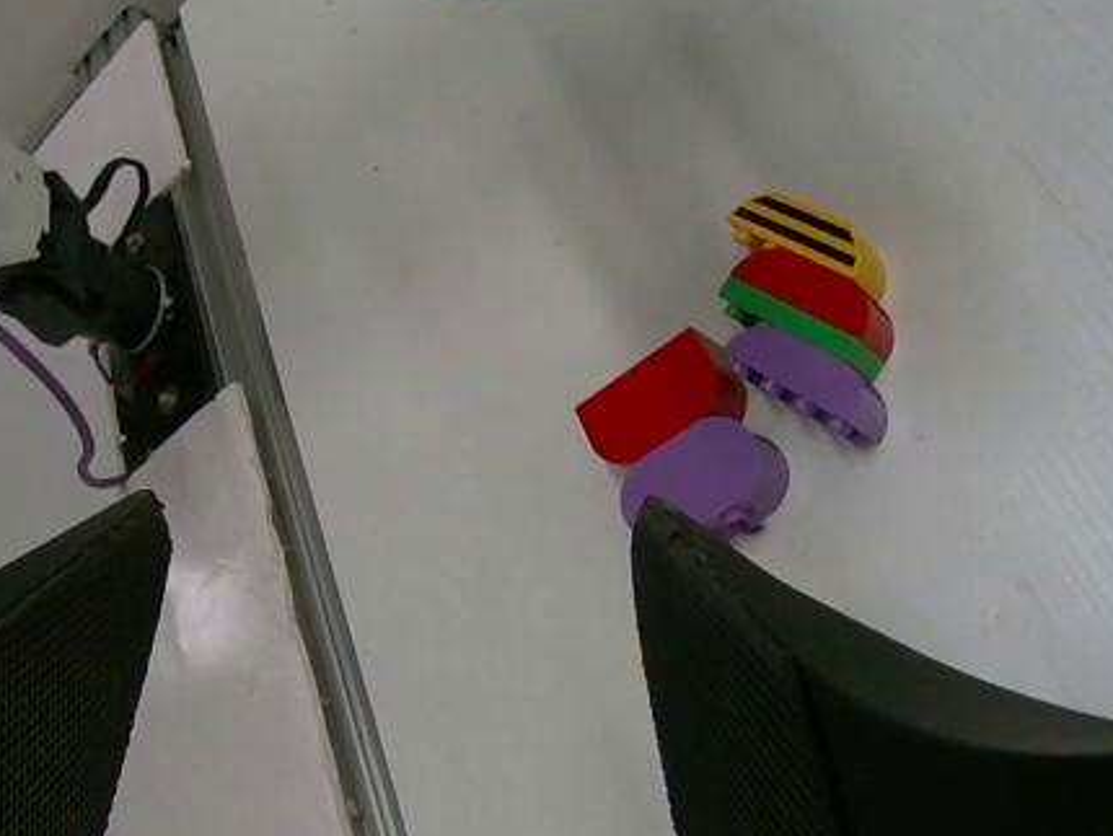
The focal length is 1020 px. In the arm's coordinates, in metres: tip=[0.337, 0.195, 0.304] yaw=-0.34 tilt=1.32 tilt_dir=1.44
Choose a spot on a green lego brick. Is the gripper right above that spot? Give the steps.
Green lego brick: pixel (746, 306)
Where the gripper would land: (927, 679)
Offset right in the image ≈ -0.039 m
Offset up in the image ≈ 0.145 m
Image right, in the arm's axes = (cos(yaw), sin(yaw)) = (cos(-0.34), sin(-0.34)) = (0.943, -0.333)
Image up, in the arm's axes = (-sin(yaw), cos(yaw)) = (0.333, 0.943)
Move = offset right · image right + offset up · image up = -0.039 · (0.943, -0.333) + 0.145 · (0.333, 0.943) = (0.012, 0.150) m
New position = tip + move = (0.337, 0.195) + (0.012, 0.150) = (0.349, 0.345) m
Distance to move = √(0.012² + 0.150²) = 0.150 m
Lined up (within 0.02 m)? 0.150 ≥ 0.02, so no
